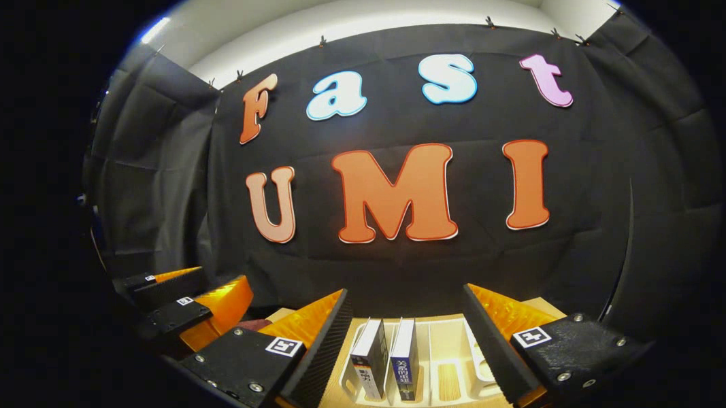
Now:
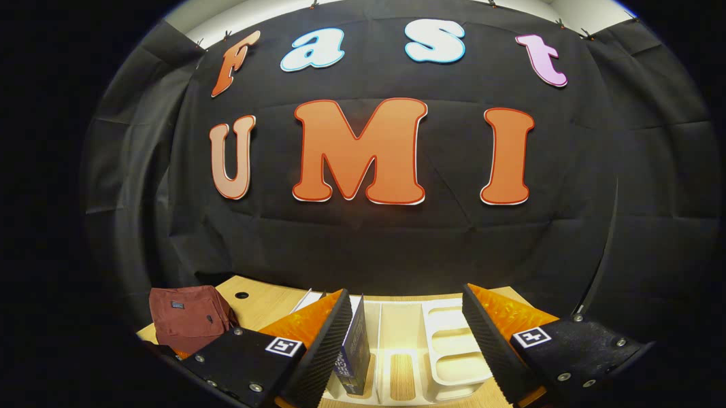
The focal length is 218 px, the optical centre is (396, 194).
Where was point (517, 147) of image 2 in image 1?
[535, 175]
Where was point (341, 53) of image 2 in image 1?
[363, 99]
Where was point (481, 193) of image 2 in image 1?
[506, 221]
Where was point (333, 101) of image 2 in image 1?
[366, 151]
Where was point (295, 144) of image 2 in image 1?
[335, 192]
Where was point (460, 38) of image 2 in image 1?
[471, 72]
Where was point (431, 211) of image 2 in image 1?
[463, 241]
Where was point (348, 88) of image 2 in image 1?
[377, 136]
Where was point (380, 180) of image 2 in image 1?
[417, 220]
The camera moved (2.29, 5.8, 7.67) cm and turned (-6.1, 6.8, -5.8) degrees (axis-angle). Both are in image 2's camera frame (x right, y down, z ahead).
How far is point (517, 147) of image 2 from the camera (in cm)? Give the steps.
Match in image 1: (535, 175)
Lens distortion: too large to triangulate
Depth by eye: about 51.8 cm
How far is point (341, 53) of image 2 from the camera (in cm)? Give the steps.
Match in image 1: (363, 99)
Lens distortion: too large to triangulate
Depth by eye: about 51.5 cm
